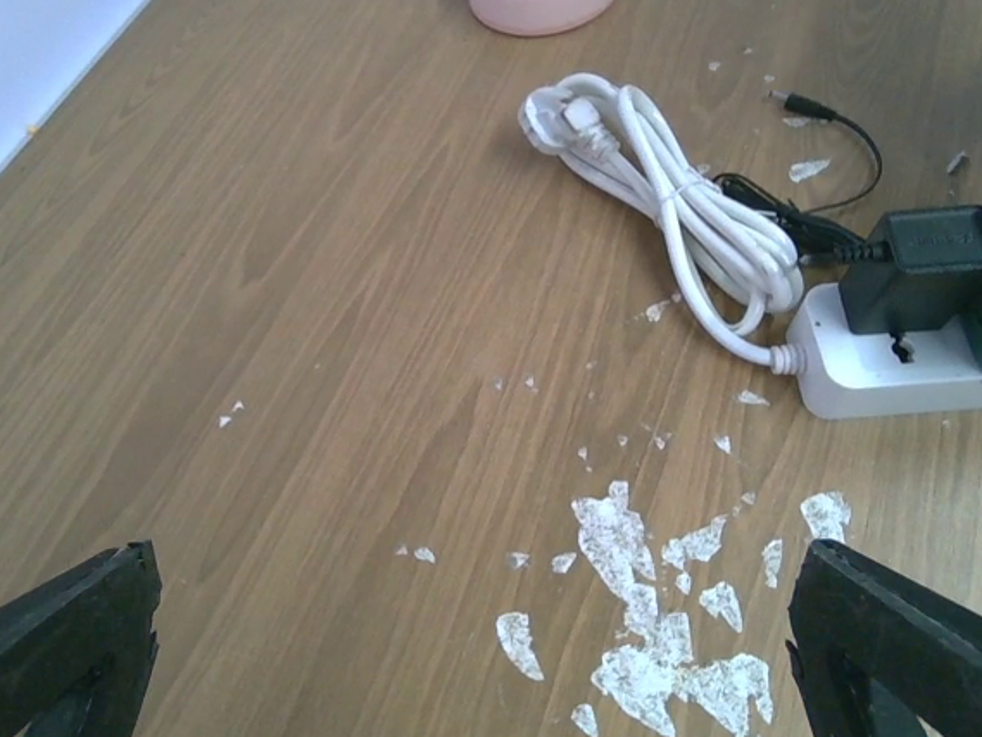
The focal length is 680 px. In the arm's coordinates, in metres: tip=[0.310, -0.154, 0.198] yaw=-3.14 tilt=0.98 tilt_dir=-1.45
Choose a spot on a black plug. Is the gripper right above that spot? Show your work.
Black plug: at (934, 254)
Where the gripper would land: (556, 679)
Gap right in the picture ≈ 0.142 m
Gap up in the picture ≈ 0.122 m
Picture right, in the arm's axes = (cos(yaw), sin(yaw)) = (cos(-3.14), sin(-3.14)) = (-1.000, -0.002)
Picture up, in the arm's axes = (-sin(yaw), cos(yaw)) = (0.002, -1.000)
Move = gap right * picture right + gap up * picture up = 0.142 * (-1.000, -0.002) + 0.122 * (0.002, -1.000) = (-0.142, -0.122) m
Target = tip + move = (0.310, -0.154) + (-0.142, -0.122) = (0.168, -0.276) m
Length of the move = sqrt((-0.142)^2 + (-0.122)^2) = 0.187 m
Lined up (within 0.02 m)? 0.187 >= 0.02, so no
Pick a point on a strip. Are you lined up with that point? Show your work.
Strip: at (882, 377)
Where the gripper would land: (556, 679)
Gap right in the picture ≈ 0.135 m
Gap up in the picture ≈ 0.100 m
Picture right, in the arm's axes = (cos(yaw), sin(yaw)) = (cos(-3.14), sin(-3.14)) = (-1.000, -0.002)
Picture up, in the arm's axes = (-sin(yaw), cos(yaw)) = (0.002, -1.000)
Move = gap right * picture right + gap up * picture up = 0.135 * (-1.000, -0.002) + 0.100 * (0.002, -1.000) = (-0.135, -0.100) m
Target = tip + move = (0.310, -0.154) + (-0.135, -0.100) = (0.175, -0.254) m
Length of the move = sqrt((-0.135)^2 + (-0.100)^2) = 0.168 m
Lined up (within 0.02 m)? 0.168 >= 0.02, so no
